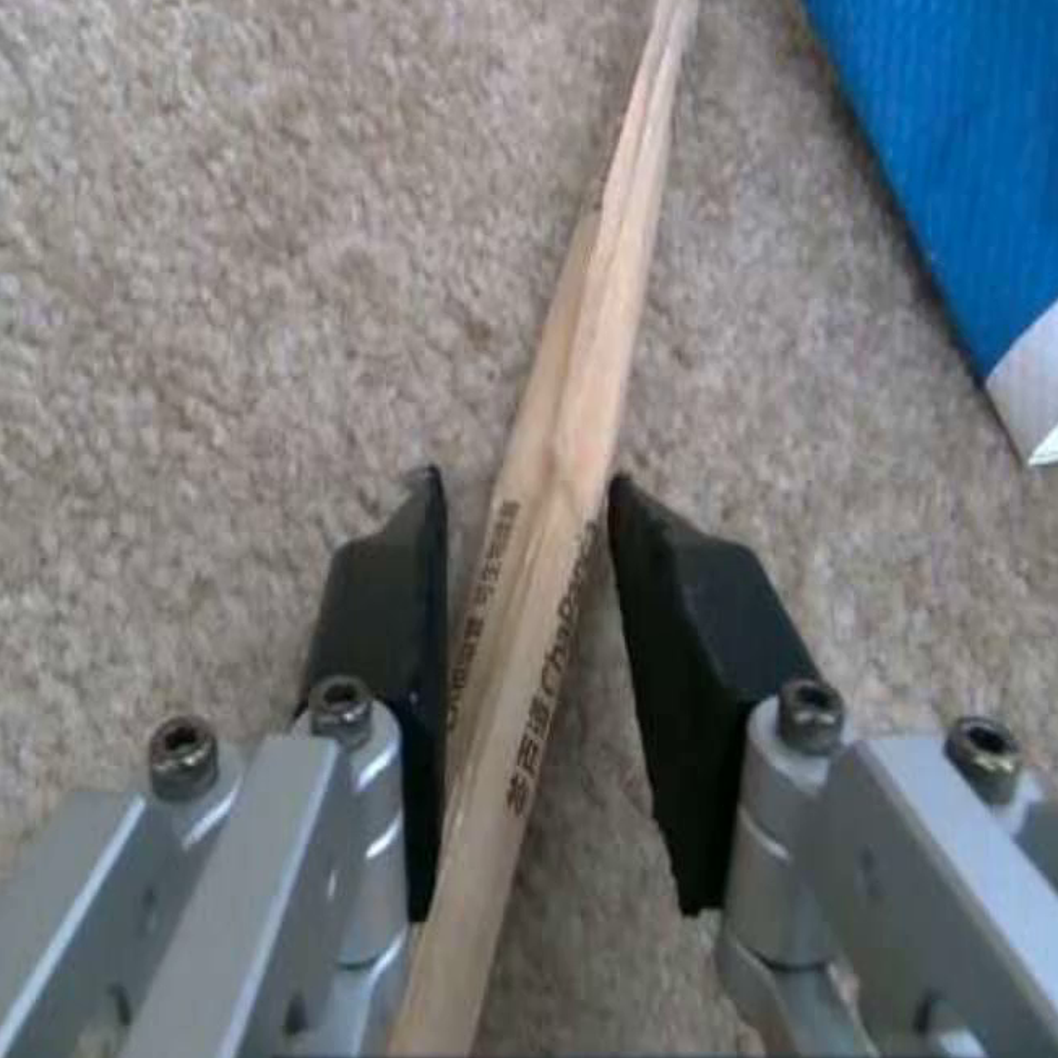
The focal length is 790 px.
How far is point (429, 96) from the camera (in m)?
0.16
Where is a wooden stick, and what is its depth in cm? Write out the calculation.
Location: (521, 615)
Edges: (492, 495), (598, 520)
Size in pixels = √((598 − 492)² + (520 − 495)²) = 109 px
Real size ≈ 1.7 cm
Distance from the camera = focal length × real size ÷ size in pixels = 790 × 1.7 ÷ 109 = 12.3 cm
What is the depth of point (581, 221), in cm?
15.0
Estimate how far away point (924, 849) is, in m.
0.06
